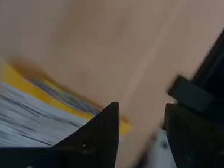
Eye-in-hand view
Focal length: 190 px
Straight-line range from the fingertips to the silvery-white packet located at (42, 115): 133 millimetres.
